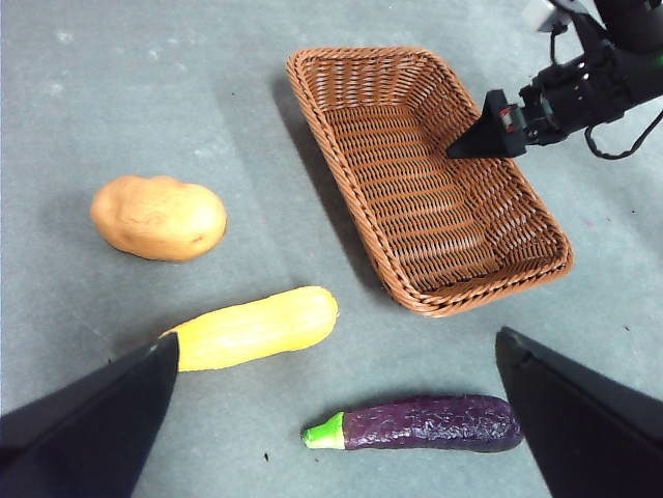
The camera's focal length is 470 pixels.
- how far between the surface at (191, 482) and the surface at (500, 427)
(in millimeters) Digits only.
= 219
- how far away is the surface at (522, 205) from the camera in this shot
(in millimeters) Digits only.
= 457
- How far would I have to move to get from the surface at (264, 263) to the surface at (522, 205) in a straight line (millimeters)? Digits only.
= 253
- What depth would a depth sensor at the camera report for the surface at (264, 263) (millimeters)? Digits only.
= 401
